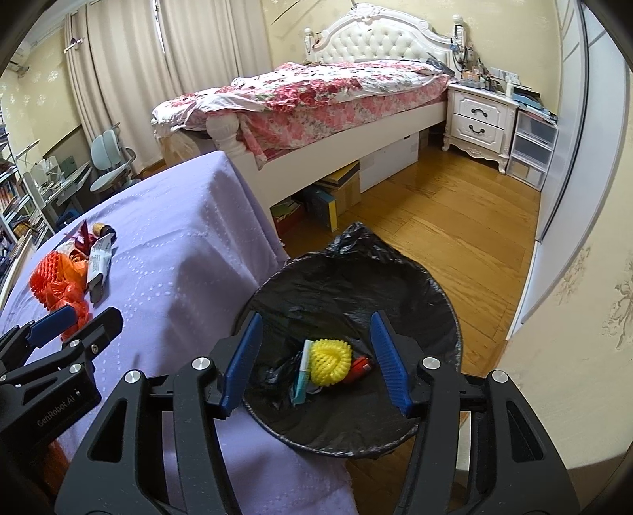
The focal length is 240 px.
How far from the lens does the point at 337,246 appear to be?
0.345 metres

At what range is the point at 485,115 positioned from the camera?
1.149 m

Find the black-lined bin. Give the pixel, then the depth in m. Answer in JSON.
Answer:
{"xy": [396, 285], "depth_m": 0.319}

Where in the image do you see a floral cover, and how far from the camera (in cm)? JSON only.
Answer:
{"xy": [317, 91], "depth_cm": 69.6}

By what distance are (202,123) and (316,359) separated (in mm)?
695

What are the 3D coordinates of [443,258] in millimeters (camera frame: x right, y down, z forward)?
(509, 12, 896)

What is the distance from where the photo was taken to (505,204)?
108.5 centimetres

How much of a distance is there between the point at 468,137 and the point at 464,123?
10.6 cm

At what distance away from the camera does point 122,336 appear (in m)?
0.135

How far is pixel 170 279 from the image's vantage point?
0.559 feet

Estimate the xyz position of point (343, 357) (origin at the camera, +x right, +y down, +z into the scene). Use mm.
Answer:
(31, 126, 282)

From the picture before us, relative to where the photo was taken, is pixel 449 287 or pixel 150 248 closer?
pixel 150 248

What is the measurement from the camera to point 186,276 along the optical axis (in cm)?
18.7

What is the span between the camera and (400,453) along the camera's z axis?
1.508ft

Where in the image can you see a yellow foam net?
[330, 361]

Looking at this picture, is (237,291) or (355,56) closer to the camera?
(237,291)

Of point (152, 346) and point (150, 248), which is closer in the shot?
point (152, 346)

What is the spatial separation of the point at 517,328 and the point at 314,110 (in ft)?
3.402

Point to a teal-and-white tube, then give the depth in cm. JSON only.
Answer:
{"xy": [303, 372], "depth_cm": 30.6}

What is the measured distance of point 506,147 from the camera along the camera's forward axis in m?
1.177

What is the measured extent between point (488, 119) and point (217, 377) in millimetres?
1873

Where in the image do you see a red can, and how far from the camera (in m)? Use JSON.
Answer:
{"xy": [360, 367], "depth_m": 0.303}

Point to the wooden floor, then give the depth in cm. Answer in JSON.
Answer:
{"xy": [455, 222], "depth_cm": 103.3}
